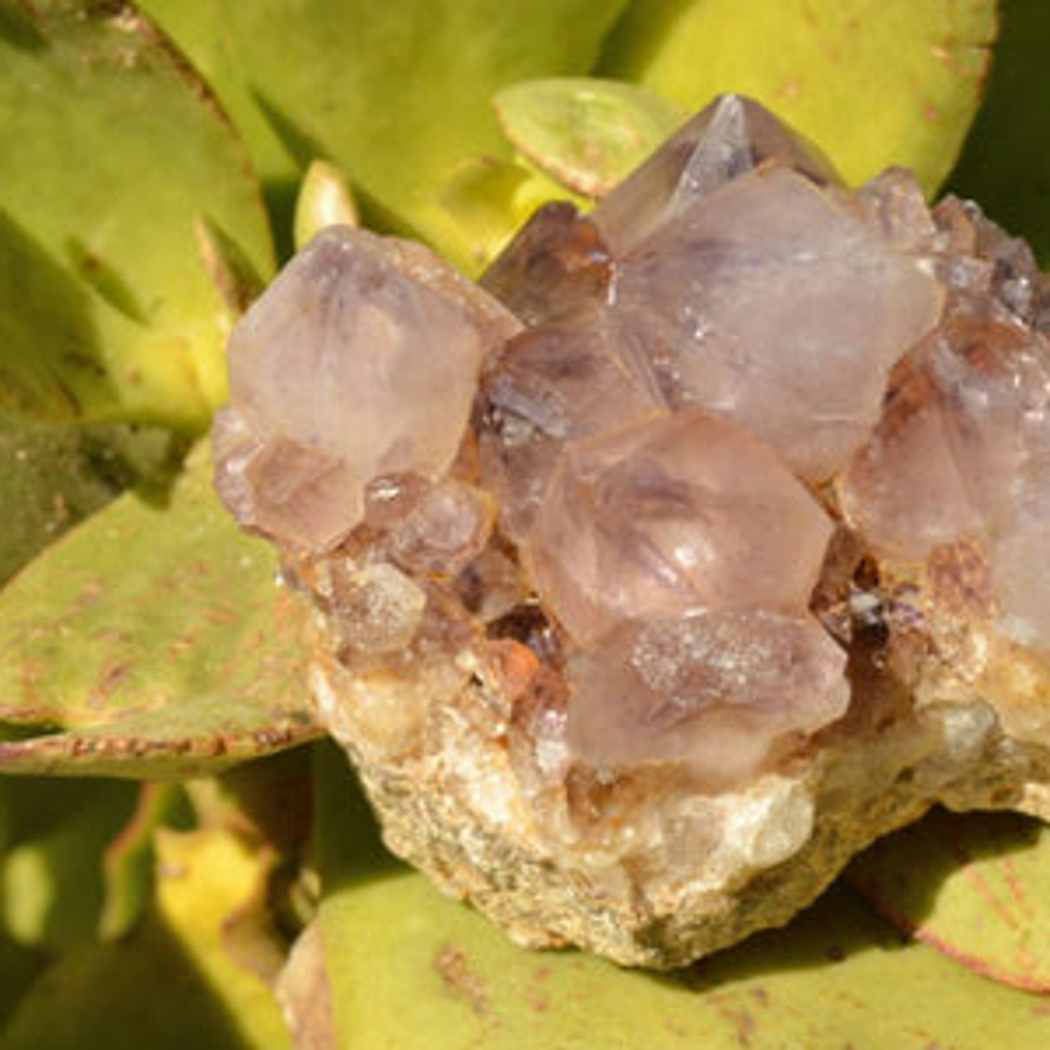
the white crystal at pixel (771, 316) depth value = 0.26 metres
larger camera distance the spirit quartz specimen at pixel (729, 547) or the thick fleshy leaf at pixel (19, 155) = the thick fleshy leaf
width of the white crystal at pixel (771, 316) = 0.02 metres
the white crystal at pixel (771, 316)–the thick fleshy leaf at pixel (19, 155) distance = 0.07 metres
